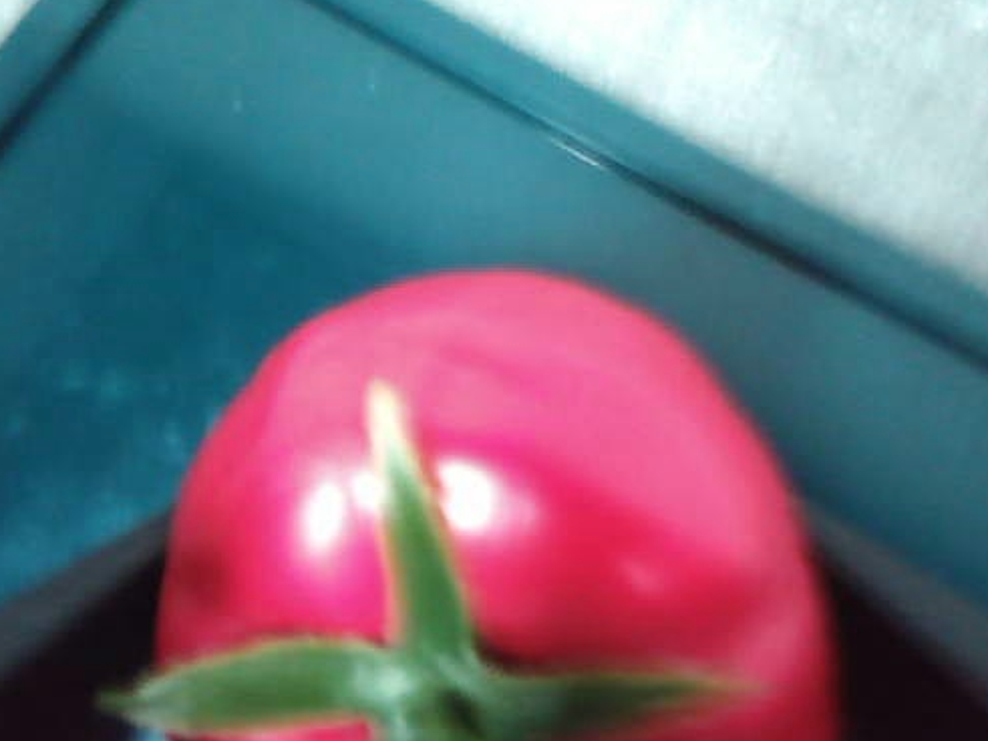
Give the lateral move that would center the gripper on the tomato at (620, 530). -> Just about 0.010m to the right.
